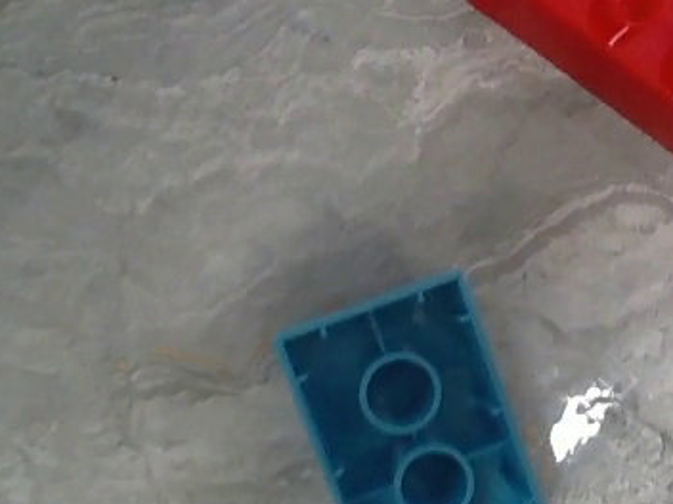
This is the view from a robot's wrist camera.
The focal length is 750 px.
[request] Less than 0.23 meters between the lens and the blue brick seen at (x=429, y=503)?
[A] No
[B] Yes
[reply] [B] Yes
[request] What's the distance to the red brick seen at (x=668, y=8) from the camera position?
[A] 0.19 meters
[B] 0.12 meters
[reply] [B] 0.12 meters
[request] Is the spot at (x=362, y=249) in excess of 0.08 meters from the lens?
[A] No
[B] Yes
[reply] [B] Yes
